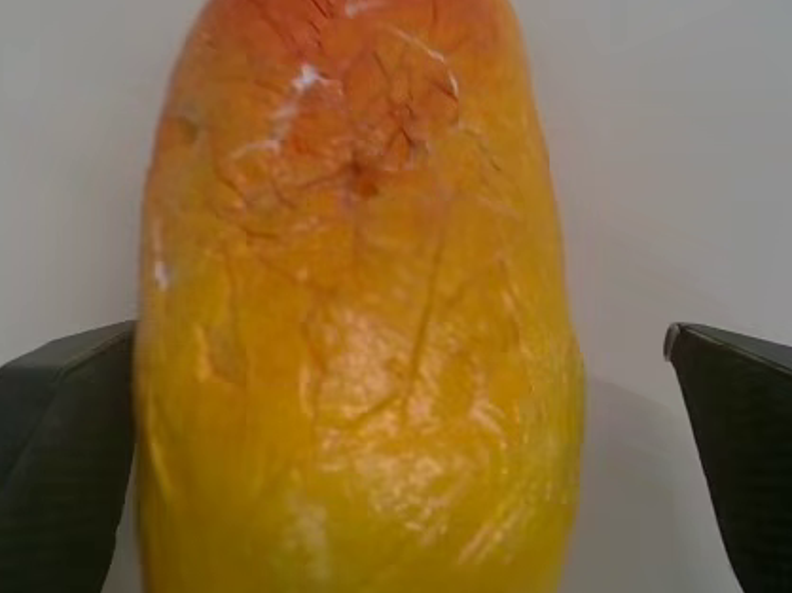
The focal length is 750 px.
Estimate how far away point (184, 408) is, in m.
0.070
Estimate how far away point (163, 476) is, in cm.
7.0
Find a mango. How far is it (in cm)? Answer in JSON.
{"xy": [359, 349], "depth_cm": 6.6}
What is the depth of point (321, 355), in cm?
6.5
